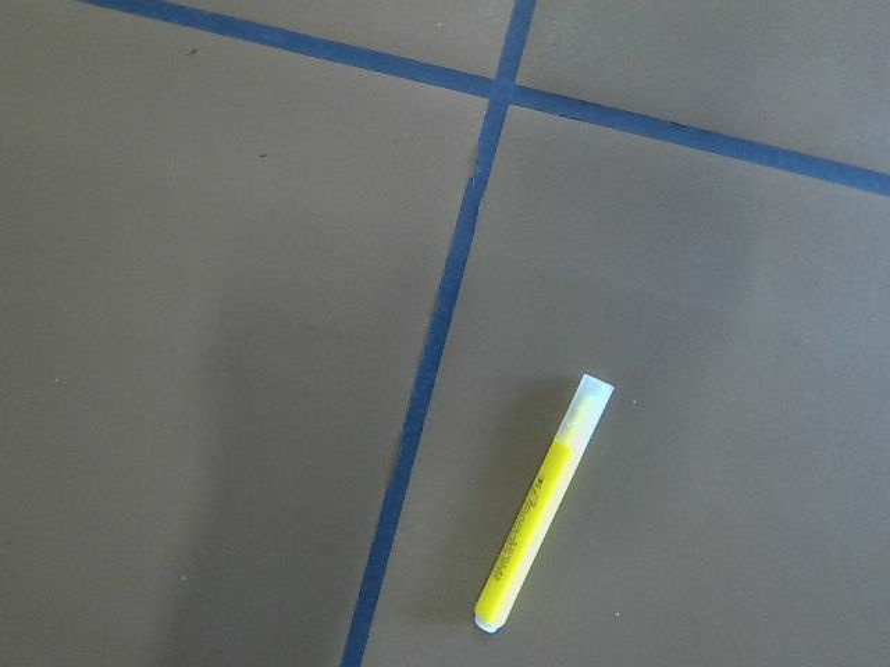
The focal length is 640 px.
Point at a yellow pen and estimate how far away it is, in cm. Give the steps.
Position in the image: (538, 507)
Opposite edges: (483, 628), (599, 380)
Size in the image = √((599 - 483)² + (628 - 380)²) = 274 px
Real size ≈ 13.4 cm
Distance from the camera = focal length × real size / size in the image = 640 × 13.4 / 274 = 31.3 cm
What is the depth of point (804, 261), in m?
0.316
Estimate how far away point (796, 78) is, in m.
0.317
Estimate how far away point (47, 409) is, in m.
0.330
